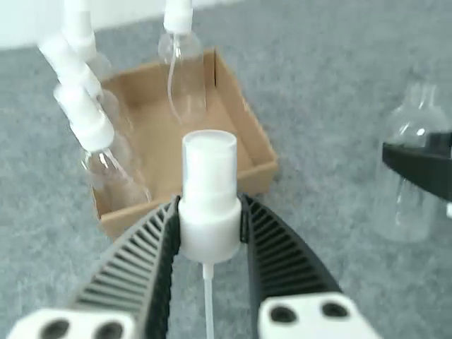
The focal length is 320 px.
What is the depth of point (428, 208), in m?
0.24
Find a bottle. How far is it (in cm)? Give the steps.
Location: (181, 51)
Opposite edges: (166, 64), (203, 56)
Span in pixels = √((203 − 166)² + (64 − 56)²) = 38 px
Actual span ≈ 3.6 cm
Depth = focal length × actual span ÷ span in pixels = 320 × 3.6 ÷ 38 = 30.3 cm
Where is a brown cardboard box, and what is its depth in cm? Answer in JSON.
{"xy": [140, 87], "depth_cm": 34.9}
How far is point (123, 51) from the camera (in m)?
0.46
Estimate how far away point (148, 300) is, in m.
0.08
